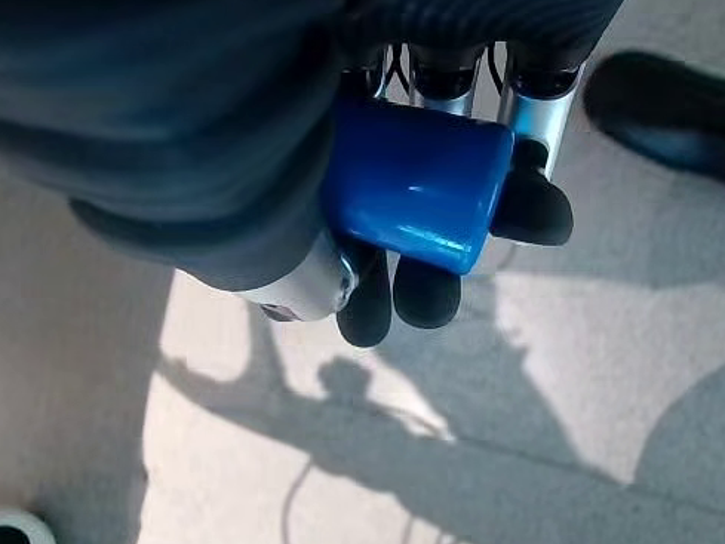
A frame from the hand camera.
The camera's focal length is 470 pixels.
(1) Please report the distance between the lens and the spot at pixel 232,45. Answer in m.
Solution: 0.055 metres
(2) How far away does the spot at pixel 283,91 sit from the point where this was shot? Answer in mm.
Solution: 65 millimetres
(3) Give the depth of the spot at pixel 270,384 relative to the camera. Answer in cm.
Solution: 48.2 centimetres
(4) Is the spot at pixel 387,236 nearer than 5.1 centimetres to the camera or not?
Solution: no
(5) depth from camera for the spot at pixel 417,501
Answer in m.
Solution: 0.455 metres
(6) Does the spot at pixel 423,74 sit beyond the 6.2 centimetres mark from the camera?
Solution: yes
